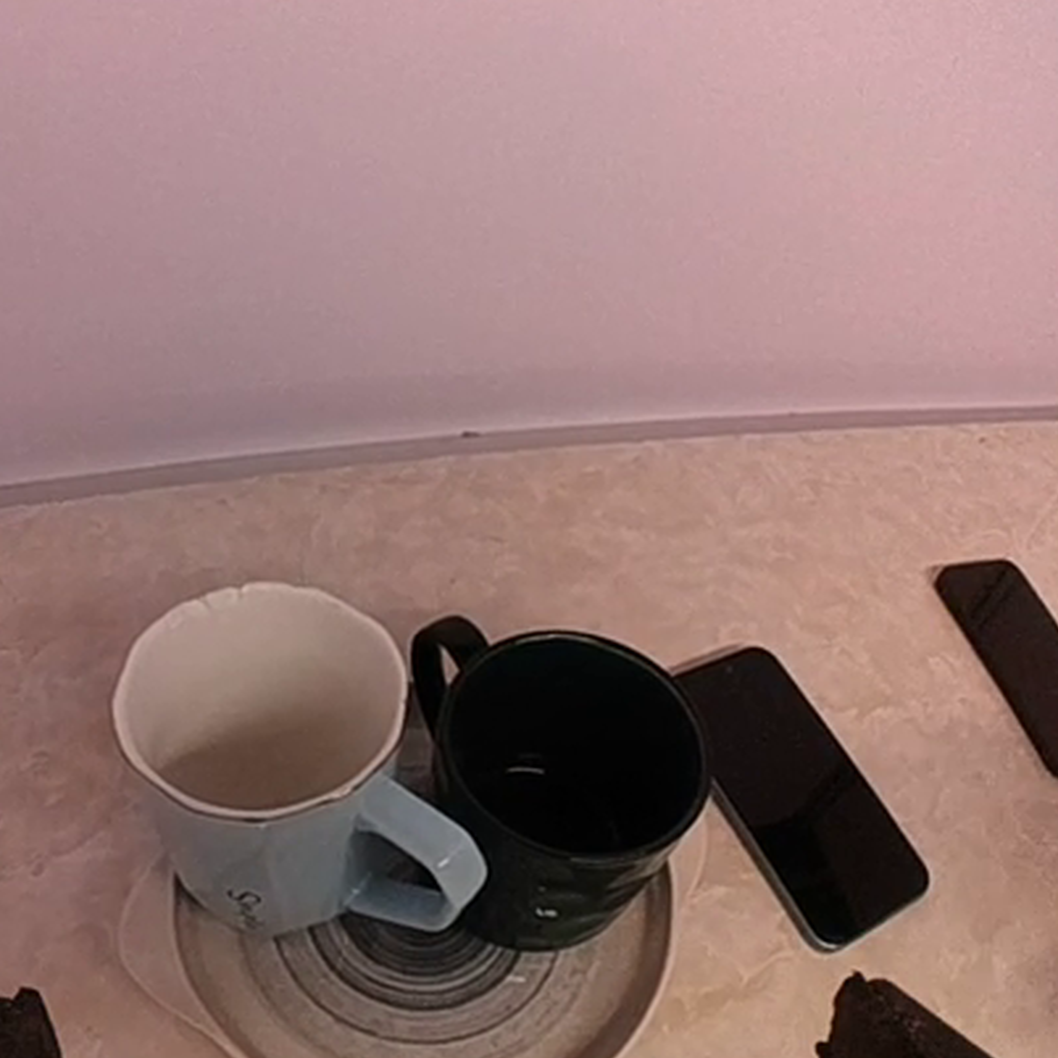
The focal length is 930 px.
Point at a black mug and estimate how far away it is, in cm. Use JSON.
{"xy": [572, 775], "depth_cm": 34.3}
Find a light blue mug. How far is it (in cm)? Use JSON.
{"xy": [261, 690], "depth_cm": 29.7}
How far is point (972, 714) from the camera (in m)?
0.430
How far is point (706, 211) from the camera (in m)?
0.488
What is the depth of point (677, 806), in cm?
28.8
